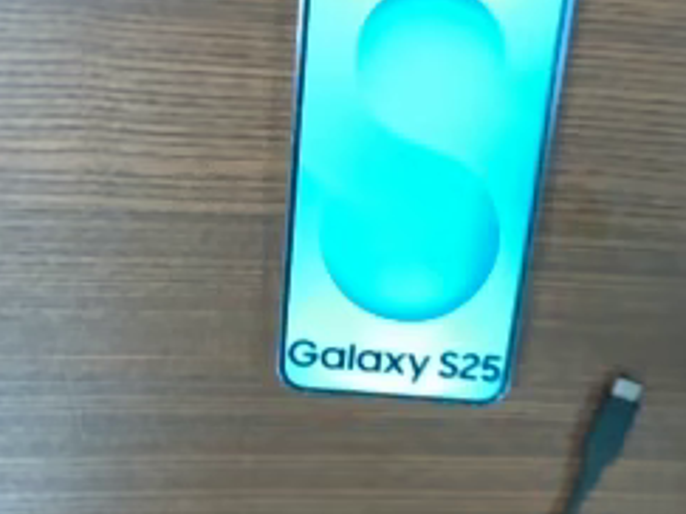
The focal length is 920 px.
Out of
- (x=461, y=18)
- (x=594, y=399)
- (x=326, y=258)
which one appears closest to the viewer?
(x=461, y=18)

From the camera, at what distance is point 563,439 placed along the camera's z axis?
289mm

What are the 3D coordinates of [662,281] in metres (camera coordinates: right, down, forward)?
(0.098, 0.007, 0.272)

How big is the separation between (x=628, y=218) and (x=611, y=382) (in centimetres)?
5.4

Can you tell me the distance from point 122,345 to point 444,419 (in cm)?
10.0

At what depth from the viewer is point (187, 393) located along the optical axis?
28.4cm

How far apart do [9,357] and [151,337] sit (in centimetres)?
4.2

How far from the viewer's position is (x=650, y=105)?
0.26m

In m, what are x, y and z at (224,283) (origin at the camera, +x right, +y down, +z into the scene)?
(-0.034, 0.008, 0.273)

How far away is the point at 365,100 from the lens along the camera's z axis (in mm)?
250

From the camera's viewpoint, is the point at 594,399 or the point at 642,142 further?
the point at 594,399

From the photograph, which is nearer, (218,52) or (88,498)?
(218,52)

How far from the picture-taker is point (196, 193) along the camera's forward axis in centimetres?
26.5

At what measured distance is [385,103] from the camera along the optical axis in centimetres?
25.0

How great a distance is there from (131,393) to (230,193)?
7.0 centimetres

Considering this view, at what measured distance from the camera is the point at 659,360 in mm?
280

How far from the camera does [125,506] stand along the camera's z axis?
0.30 m
